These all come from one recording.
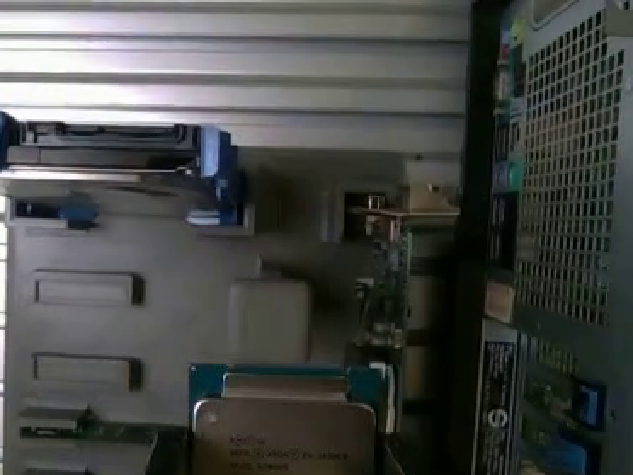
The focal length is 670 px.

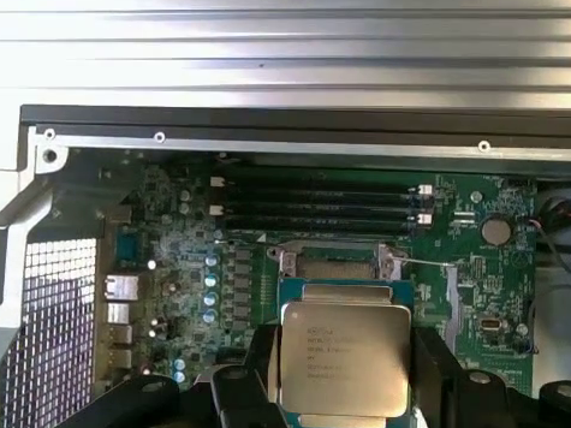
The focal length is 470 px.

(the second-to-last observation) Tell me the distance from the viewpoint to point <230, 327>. 0.230 meters
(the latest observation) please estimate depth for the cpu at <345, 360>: 0.138 meters
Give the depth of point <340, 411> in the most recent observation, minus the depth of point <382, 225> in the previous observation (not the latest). -0.171 meters
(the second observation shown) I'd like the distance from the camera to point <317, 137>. 0.202 meters
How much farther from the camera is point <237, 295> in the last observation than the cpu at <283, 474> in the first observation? 0.211 meters
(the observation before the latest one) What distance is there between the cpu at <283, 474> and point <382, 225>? 0.183 meters
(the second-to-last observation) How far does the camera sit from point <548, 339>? 0.281 meters
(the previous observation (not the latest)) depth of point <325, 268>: 0.366 meters
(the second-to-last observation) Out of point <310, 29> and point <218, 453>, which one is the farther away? point <310, 29>
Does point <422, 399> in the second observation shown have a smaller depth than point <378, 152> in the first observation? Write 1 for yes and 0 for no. 1
